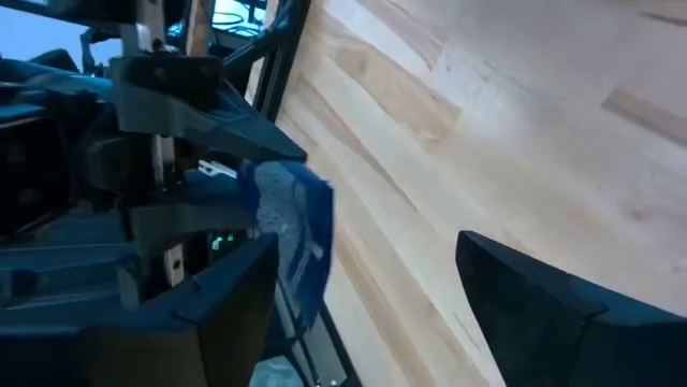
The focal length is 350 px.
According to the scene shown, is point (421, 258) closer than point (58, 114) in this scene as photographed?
No

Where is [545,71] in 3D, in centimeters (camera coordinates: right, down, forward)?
(12.3, -7.5, 21.0)

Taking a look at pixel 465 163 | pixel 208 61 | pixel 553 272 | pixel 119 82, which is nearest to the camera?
pixel 553 272

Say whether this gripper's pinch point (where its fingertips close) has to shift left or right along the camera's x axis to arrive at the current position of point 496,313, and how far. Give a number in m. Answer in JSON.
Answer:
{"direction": "right", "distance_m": 0.029}

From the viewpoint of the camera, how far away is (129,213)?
167 millimetres

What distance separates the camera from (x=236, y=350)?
0.07 metres

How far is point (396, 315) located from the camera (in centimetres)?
31.6

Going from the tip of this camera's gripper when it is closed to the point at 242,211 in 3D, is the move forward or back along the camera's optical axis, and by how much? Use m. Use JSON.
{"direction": "forward", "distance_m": 0.050}

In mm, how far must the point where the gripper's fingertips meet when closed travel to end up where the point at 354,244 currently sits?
270

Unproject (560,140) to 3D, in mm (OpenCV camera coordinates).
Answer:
(127, -32, 202)

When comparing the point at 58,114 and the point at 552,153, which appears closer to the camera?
the point at 58,114

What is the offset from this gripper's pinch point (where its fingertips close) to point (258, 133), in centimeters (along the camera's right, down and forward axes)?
(-4.7, -4.4, 4.0)

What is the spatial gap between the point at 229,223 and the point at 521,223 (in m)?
0.18

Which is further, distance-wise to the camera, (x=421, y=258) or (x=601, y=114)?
(x=421, y=258)

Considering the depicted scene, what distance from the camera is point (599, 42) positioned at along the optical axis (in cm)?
18.6

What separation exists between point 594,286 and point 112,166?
0.618 ft

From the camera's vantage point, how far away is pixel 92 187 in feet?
0.54

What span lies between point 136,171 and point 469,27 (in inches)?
9.60

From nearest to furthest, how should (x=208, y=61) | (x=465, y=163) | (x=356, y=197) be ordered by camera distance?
1. (x=208, y=61)
2. (x=465, y=163)
3. (x=356, y=197)

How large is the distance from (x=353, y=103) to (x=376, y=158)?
7.9 cm

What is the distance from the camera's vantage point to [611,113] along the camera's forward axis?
0.593ft

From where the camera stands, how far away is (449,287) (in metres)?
0.27

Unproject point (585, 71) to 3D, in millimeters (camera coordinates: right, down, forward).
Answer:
(135, -68, 192)

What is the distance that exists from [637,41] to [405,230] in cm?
19.9

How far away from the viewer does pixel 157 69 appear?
0.15m

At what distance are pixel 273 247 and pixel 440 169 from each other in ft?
0.69

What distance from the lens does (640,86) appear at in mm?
171
